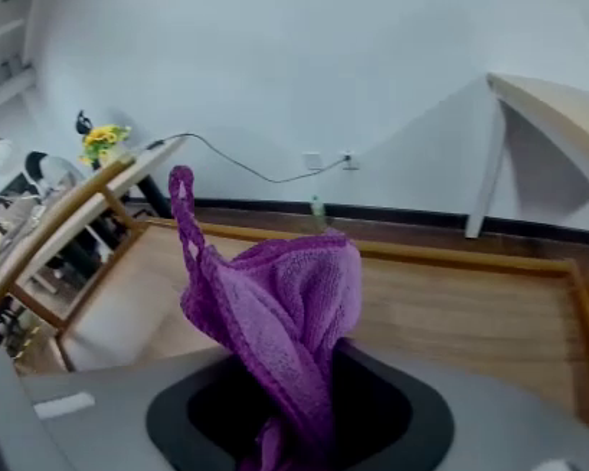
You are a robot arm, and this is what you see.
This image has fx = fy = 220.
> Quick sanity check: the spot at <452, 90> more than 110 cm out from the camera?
No.
